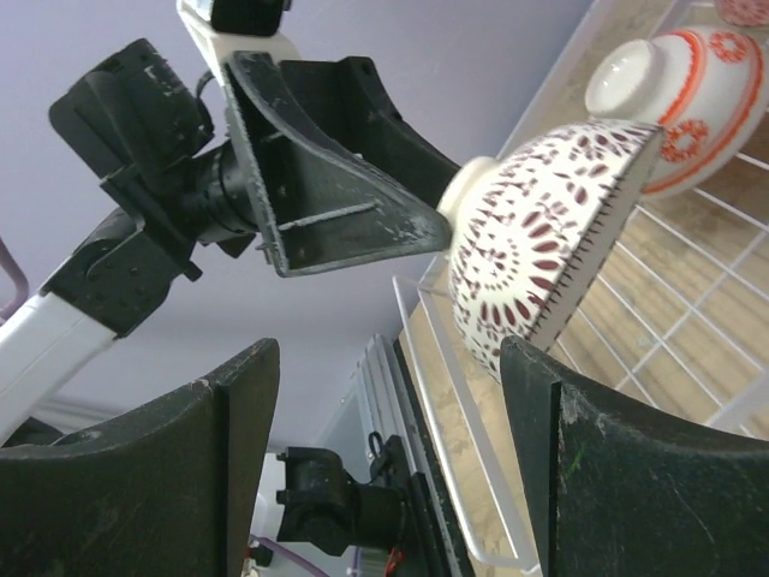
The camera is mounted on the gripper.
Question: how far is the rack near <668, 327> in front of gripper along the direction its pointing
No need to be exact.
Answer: Approx. 0.10 metres.

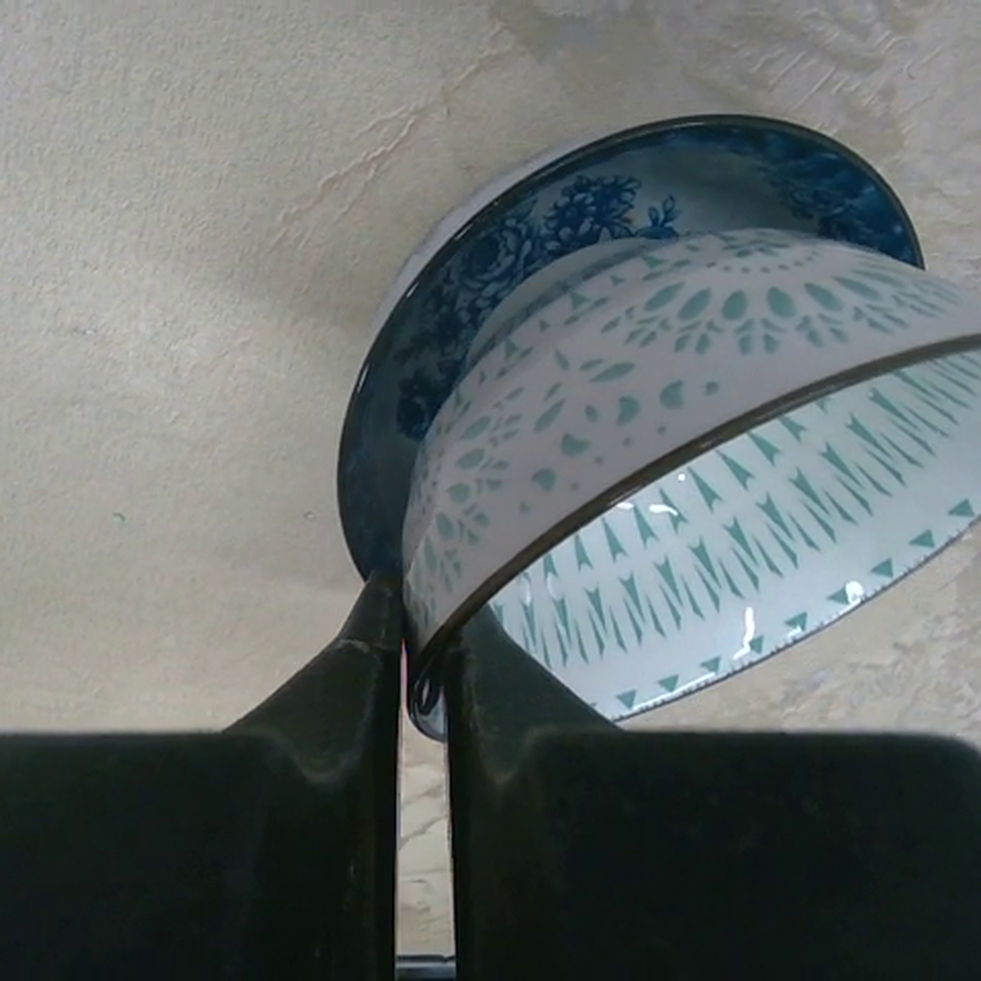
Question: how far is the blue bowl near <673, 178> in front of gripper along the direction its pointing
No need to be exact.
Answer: Approx. 0.03 metres.

